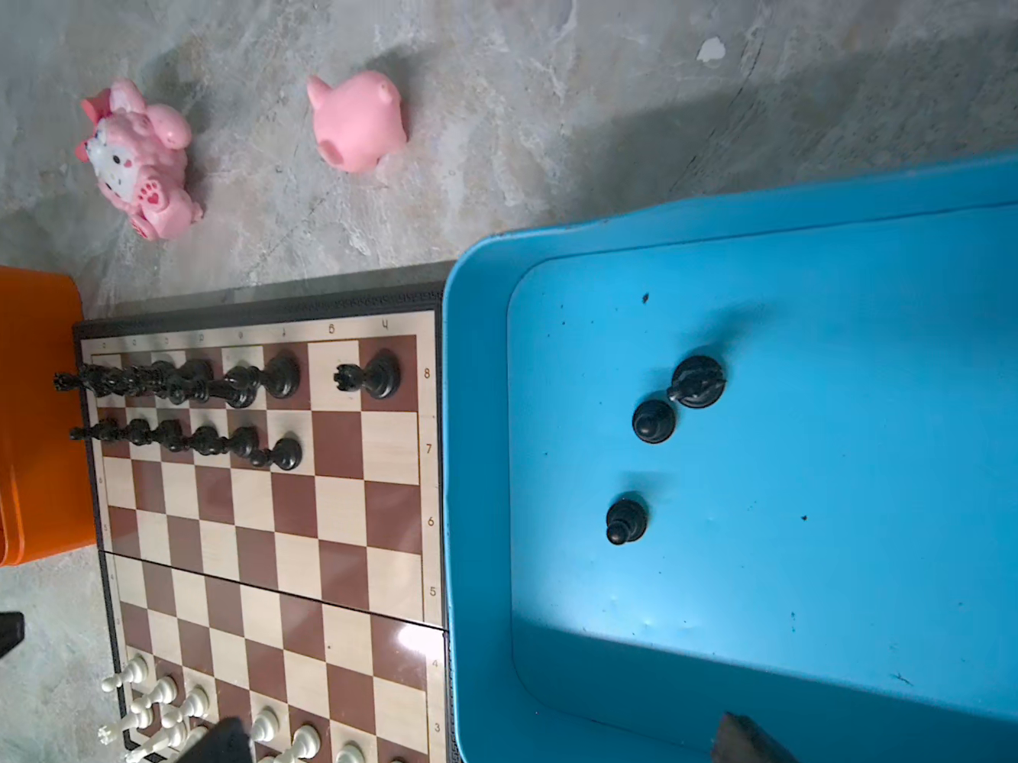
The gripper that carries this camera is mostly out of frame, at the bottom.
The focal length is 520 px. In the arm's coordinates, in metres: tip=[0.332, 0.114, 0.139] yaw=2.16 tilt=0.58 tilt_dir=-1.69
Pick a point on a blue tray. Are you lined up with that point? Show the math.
Blue tray: pixel (900, 577)
Going straight down, the gripper lands at: (617, 552)
Error right in the image ≈ 0.092 m
Error up in the image ≈ 0.004 m
Image right, in the arm's axes = (cos(yaw), sin(yaw)) = (cos(2.16), sin(2.16)) = (-0.556, 0.831)
Image up, in the arm's axes = (-sin(yaw), cos(yaw)) = (-0.831, -0.556)
Move = error right * image right + error up * image up = 0.092 * (-0.556, 0.831) + 0.004 * (-0.831, -0.556) = (-0.054, 0.074) m
Target = tip + move = (0.332, 0.114) + (-0.054, 0.074) = (0.278, 0.188) m
Length of the move = sqrt((-0.054)^2 + 0.074^2) = 0.092 m
Lined up (within 0.02 m)? 0.092 >= 0.02, so no
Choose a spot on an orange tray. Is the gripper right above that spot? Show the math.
Orange tray: pixel (24, 517)
Going straight down, the gripper lands at: (617, 552)
Error right in the image ≈ -0.363 m
Error up in the image ≈ -0.011 m, after correcting for the viewing angle (in raw pixels, the point is above the landing spot)
Image right, in the arm's axes = (cos(yaw), sin(yaw)) = (cos(2.16), sin(2.16)) = (-0.556, 0.831)
Image up, in the arm's axes = (-sin(yaw), cos(yaw)) = (-0.831, -0.556)
Move = error right * image right + error up * image up = -0.363 * (-0.556, 0.831) + (-0.011) * (-0.831, -0.556) = (0.211, -0.296) m
Target = tip + move = (0.332, 0.114) + (0.211, -0.296) = (0.543, -0.182) m
Length of the move = sqrt(0.211^2 + (-0.296)^2) = 0.364 m
Lined up (within 0.02 m)? 0.364 >= 0.02, so no
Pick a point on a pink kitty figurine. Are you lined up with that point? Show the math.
Pink kitty figurine: pixel (136, 144)
Going straight down, the gripper lands at: (617, 552)
Error right in the image ≈ -0.236 m
Error up in the image ≈ 0.179 m
Image right, in the arm's axes = (cos(yaw), sin(yaw)) = (cos(2.16), sin(2.16)) = (-0.556, 0.831)
Image up, in the arm's axes = (-sin(yaw), cos(yaw)) = (-0.831, -0.556)
Move = error right * image right + error up * image up = -0.236 * (-0.556, 0.831) + 0.179 * (-0.831, -0.556) = (-0.018, -0.296) m
Target = tip + move = (0.332, 0.114) + (-0.018, -0.296) = (0.314, -0.182) m
Length of the move = sqrt((-0.018)^2 + (-0.296)^2) = 0.297 m
Lined up (within 0.02 m)? 0.297 >= 0.02, so no
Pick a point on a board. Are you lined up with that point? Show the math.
Board: pixel (273, 577)
Going straight down, the gripper lands at: (617, 552)
Error right in the image ≈ -0.182 m
Error up in the image ≈ -0.033 m
Image right, in the arm's axes = (cos(yaw), sin(yaw)) = (cos(2.16), sin(2.16)) = (-0.556, 0.831)
Image up, in the arm's axes = (-sin(yaw), cos(yaw)) = (-0.831, -0.556)
Move = error right * image right + error up * image up = -0.182 * (-0.556, 0.831) + (-0.033) * (-0.831, -0.556) = (0.129, -0.133) m
Target = tip + move = (0.332, 0.114) + (0.129, -0.133) = (0.461, -0.019) m
Length of the move = sqrt(0.129^2 + (-0.133)^2) = 0.185 m
Lined up (within 0.02 m)? 0.185 >= 0.02, so no
